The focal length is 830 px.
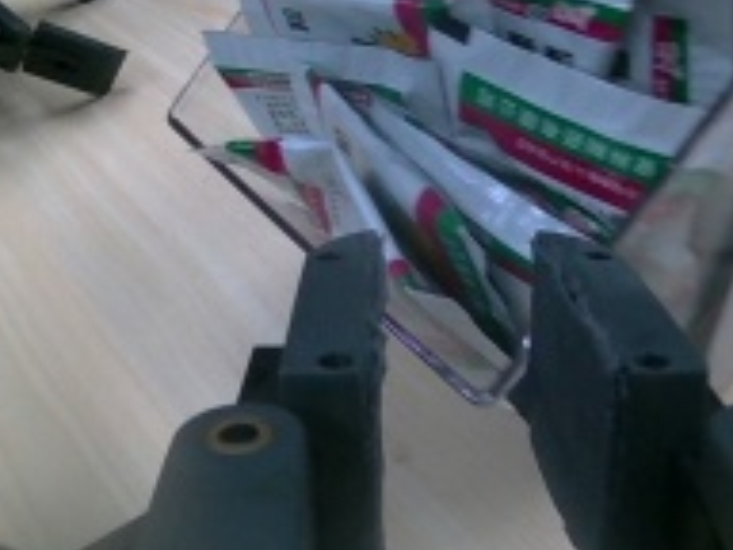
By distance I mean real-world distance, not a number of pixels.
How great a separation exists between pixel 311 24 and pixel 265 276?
106mm

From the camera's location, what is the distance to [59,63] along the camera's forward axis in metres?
0.357

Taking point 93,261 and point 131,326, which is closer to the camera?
point 131,326

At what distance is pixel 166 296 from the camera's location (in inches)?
11.38

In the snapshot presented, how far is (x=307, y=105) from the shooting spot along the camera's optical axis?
204 mm

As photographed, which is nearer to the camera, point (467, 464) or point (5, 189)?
point (467, 464)

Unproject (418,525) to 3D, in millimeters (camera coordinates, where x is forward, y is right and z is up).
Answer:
(218, 14, -65)

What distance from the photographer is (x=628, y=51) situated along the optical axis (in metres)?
0.168

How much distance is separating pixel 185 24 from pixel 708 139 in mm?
319

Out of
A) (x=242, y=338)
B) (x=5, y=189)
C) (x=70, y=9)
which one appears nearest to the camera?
(x=242, y=338)

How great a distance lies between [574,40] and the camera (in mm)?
162

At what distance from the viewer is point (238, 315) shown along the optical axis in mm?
277

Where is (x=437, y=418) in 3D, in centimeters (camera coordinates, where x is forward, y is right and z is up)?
(23.7, 2.0, -4.1)

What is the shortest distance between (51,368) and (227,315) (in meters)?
0.061

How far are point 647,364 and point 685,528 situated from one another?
0.052ft

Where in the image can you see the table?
(62, 13)

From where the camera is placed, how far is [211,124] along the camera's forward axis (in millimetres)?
229

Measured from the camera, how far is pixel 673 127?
6.23 inches
